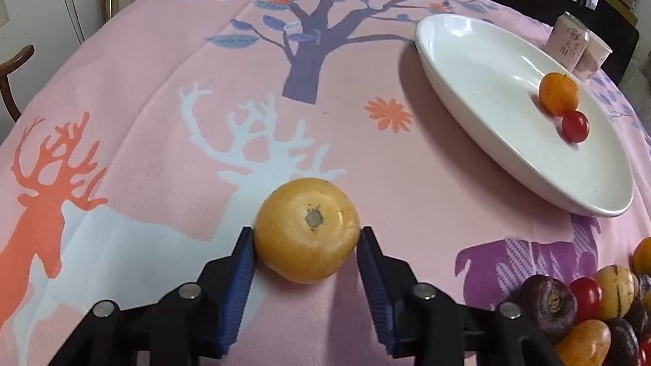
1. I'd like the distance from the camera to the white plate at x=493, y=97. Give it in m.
~0.218 m
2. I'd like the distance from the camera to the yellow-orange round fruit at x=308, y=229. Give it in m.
~0.105 m
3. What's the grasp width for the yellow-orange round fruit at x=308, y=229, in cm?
~3.9 cm
